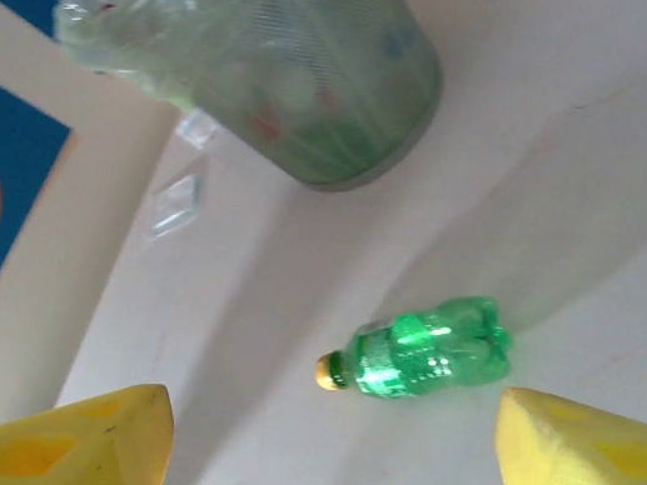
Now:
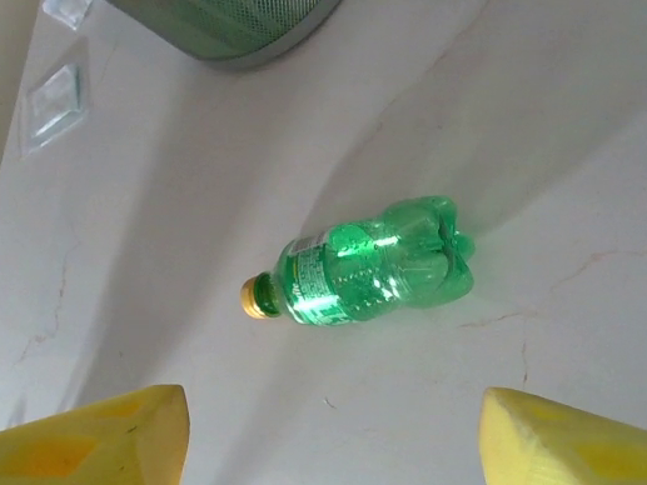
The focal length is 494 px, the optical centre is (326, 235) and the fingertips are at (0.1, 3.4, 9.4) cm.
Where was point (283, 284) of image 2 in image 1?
[353, 358]
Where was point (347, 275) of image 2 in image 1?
[407, 352]
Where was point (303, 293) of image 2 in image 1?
[370, 365]
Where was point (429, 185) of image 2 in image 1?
[480, 289]
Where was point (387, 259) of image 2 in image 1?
[439, 343]
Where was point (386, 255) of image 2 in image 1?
[439, 340]
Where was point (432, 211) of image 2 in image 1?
[479, 307]
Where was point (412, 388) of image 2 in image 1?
[457, 459]
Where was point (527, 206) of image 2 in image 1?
[559, 312]
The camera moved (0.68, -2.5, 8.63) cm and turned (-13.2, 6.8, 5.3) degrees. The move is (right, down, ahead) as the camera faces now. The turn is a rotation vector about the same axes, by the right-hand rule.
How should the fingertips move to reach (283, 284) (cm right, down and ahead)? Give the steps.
In image 1: (353, 358)
Lens distortion: small
Without the rotation = (353, 358) rotated by (13.2, -6.8, -5.3) degrees = (300, 242)
Shift in y = 242 - 284 = -42 px
Pixels from centre = 242 - 235 = 7 px
Depth = (focal length · move down - pixels from centre · move ahead) / shift = (494 · (-2.5) - 7 · 8.63) / (-42) = (-1235 - 60.41) / (-42) = -1295.41 / (-42) = 30.8 cm
Right of the camera = (x - centre x) · depth / focal length = (283 - 326) · 30.8 / 494 = -2.7 cm
Down from the camera = (y - centre y) · depth / focal length = (284 - 235) · 30.8 / 494 = 3.1 cm
Offset = (right, down, depth) - fingertips = (-2.7, 3.1, 30.8) - (0.1, 3.4, 9.4) = (-2.8, -0.3, 21.4) cm
If I closed now, would that point be between the fingertips? no
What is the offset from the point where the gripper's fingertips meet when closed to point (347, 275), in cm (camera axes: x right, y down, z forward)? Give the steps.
In image 1: (407, 352)
Lens distortion: small
Without the rotation = (407, 352) rotated by (13.2, -6.8, -5.3) degrees = (351, 230)
Shift in y = 230 - 275 = -45 px
Pixels from centre = 230 - 235 = -5 px
Depth = (focal length · move down - pixels from centre · move ahead) / shift = (494 · (-2.5) - (-5) · 8.63) / (-45) = (-1235 - (-43.15)) / (-45) = -1191.85 / (-45) = 26.5 cm
Right of the camera = (x - centre x) · depth / focal length = (347 - 326) · 26.5 / 494 = 1.1 cm
Down from the camera = (y - centre y) · depth / focal length = (275 - 235) · 26.5 / 494 = 2.1 cm
Offset = (right, down, depth) - fingertips = (1.1, 2.1, 26.5) - (0.1, 3.4, 9.4) = (1.0, -1.3, 17.1) cm
If I closed now, would that point be between the fingertips? no
